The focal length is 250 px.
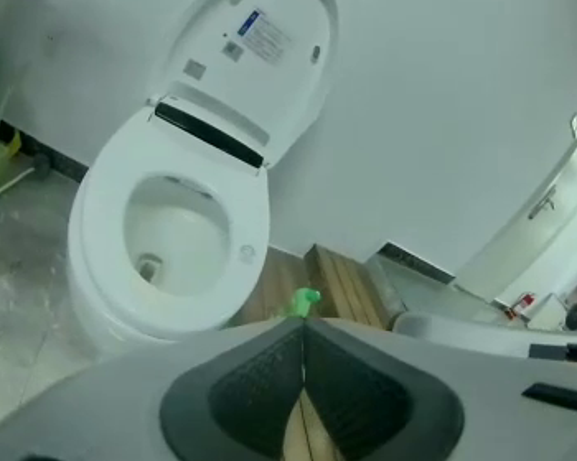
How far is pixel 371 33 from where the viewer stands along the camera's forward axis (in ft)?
2.041

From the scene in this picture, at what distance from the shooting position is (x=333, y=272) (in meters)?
1.067

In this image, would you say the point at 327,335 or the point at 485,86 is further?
the point at 485,86

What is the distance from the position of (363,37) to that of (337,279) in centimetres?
92.1

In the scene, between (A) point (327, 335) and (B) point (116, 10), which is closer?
(A) point (327, 335)

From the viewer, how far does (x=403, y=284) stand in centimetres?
121.9

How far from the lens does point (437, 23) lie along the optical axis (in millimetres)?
607

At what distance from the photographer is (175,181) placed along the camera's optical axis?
1.803 feet

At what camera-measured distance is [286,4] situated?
1.685ft

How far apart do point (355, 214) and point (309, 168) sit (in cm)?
32.5

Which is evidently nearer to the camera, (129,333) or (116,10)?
(129,333)

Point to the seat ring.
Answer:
(168, 231)

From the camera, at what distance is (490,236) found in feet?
4.566

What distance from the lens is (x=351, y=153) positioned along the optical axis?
88.7 cm

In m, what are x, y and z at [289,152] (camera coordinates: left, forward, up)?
(-0.002, 0.847, 0.275)

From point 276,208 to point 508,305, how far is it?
2.980 meters

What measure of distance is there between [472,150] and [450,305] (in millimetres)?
995

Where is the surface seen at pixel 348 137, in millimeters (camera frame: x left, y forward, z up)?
(-218, 843, 336)
